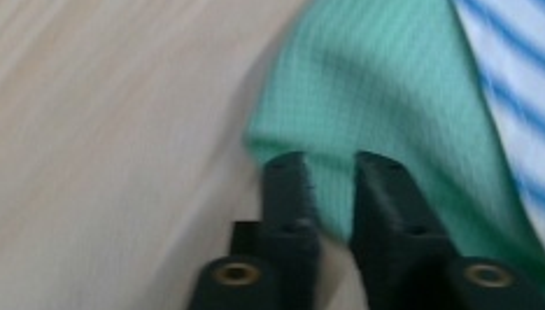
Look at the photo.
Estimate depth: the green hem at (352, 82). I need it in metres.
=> The green hem at (352, 82) sits about 0.109 metres away.
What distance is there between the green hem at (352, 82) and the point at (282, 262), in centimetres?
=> My estimate is 4.8 centimetres.
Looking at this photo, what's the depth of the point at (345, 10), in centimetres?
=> The depth is 11.6 centimetres.
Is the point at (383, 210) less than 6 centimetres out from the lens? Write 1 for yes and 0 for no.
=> 0
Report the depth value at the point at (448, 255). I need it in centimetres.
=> Around 7.3 centimetres.
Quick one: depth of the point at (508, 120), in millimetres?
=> The depth is 108 millimetres.
